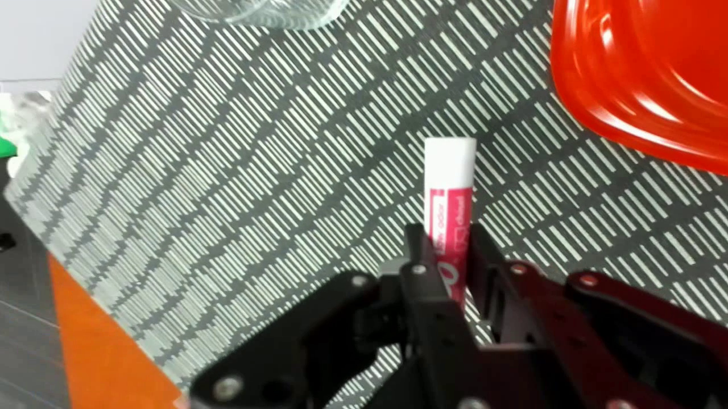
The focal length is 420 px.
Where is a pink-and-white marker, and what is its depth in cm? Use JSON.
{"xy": [449, 175], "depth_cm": 14.9}
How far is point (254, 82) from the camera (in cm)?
29.0
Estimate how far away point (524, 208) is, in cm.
26.2
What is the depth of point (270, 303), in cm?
35.2
